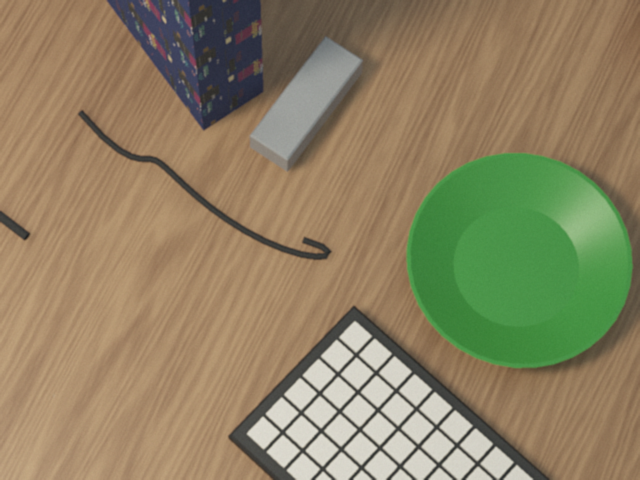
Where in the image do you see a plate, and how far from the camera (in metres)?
(519,260), 1.367 metres

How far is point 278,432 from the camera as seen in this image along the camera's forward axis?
131.1cm

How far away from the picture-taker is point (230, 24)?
1263 mm

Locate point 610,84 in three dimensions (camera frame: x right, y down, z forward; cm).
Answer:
(21.8, -11.7, 141.6)

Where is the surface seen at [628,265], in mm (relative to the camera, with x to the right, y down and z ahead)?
(221, 18, 1347)

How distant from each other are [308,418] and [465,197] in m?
0.201

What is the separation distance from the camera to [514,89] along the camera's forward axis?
141.4 centimetres

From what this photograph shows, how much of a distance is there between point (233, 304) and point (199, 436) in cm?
10.0

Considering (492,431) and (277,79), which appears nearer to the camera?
(492,431)

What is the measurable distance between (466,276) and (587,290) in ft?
0.287

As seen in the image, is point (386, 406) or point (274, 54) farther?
point (274, 54)

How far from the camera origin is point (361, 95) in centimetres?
141.0

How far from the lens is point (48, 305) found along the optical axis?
1.355 metres

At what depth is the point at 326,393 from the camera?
51.97 inches

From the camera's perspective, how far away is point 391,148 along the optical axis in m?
1.397

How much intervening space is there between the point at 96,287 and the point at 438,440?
27.0 cm

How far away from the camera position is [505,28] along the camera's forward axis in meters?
1.430

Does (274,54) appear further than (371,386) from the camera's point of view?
Yes
